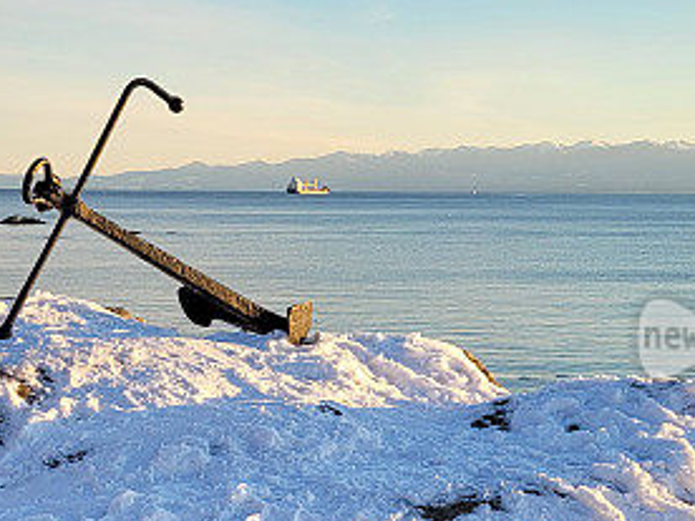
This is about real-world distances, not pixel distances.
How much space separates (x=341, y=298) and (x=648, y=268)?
998 inches

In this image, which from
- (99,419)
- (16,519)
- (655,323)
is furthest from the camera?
(655,323)

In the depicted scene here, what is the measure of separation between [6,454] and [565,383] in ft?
16.4

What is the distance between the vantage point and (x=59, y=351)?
9764 mm

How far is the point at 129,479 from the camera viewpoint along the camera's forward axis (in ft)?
24.2

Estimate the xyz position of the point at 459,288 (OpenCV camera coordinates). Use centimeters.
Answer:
(451, 123, 4690)

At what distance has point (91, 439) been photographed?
8.01 m

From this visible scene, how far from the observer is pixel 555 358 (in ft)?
93.5

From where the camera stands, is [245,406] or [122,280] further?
[122,280]

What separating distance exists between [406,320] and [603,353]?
7.32 metres

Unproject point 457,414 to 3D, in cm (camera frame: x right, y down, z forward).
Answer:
(93, 135, 972)

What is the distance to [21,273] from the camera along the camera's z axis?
5129 centimetres

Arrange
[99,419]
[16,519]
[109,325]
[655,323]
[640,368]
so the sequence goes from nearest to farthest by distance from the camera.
1. [16,519]
2. [99,419]
3. [109,325]
4. [640,368]
5. [655,323]

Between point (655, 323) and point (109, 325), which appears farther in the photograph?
point (655, 323)

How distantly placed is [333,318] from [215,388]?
87.2 feet

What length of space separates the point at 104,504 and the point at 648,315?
35.5m

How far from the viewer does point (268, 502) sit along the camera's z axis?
281 inches

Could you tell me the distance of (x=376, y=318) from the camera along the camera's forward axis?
35.7 meters

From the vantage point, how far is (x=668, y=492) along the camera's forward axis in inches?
305

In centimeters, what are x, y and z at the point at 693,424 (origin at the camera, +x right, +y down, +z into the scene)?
(255, 125, 861)

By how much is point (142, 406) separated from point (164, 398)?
277 millimetres

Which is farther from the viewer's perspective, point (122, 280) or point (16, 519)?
point (122, 280)

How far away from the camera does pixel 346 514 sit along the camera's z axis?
7169mm
